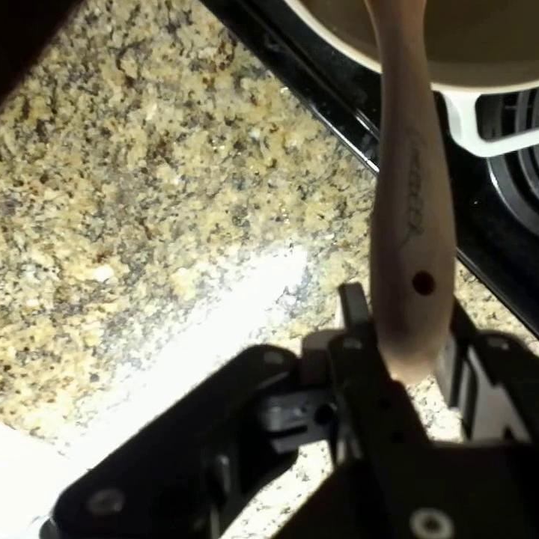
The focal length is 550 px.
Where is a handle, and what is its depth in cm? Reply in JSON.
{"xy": [412, 195], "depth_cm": 14.9}
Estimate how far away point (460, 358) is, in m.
0.137
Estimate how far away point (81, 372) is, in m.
0.491
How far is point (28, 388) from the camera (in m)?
0.491
